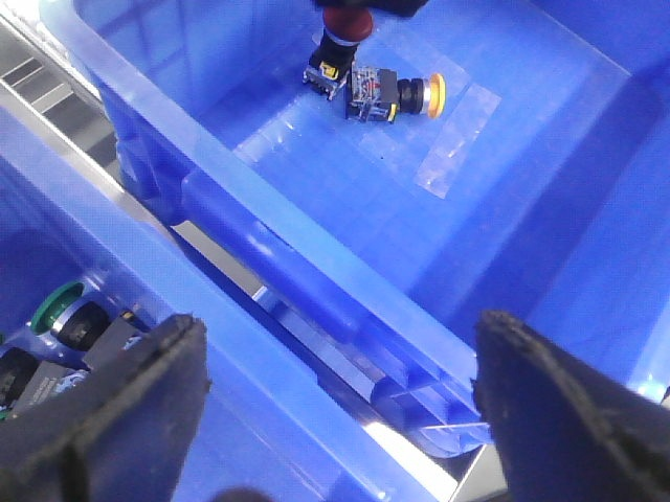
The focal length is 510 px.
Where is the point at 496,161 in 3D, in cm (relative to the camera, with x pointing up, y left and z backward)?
(5.9, -14.3, -45.9)

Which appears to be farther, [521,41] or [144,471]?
[521,41]

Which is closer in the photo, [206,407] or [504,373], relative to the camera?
[504,373]

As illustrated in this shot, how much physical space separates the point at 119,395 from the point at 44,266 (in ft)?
1.02

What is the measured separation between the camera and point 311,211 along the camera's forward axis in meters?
0.40

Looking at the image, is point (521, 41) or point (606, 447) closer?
point (606, 447)

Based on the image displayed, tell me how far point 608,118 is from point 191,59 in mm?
390

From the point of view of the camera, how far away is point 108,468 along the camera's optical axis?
0.07 m

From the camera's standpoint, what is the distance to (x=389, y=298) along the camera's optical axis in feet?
0.71

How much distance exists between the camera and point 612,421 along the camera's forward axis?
69mm

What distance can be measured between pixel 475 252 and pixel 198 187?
255 mm

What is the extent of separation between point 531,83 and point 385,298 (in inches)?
14.57

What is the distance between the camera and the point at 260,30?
383mm

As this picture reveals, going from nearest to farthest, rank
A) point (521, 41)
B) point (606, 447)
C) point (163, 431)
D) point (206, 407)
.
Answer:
1. point (606, 447)
2. point (163, 431)
3. point (206, 407)
4. point (521, 41)

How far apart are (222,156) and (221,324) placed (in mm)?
77

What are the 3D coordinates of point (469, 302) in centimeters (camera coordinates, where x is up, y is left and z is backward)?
(-5.8, -10.4, -39.9)

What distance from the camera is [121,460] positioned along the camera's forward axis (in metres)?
0.08

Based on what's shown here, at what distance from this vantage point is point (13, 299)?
0.33m

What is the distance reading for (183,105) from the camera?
37.0 centimetres

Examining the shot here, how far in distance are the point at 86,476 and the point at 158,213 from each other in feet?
1.08

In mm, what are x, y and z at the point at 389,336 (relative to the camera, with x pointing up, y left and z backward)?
(-49, -24, -231)

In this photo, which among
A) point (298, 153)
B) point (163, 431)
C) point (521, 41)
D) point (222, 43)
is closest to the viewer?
point (163, 431)

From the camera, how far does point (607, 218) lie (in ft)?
1.38
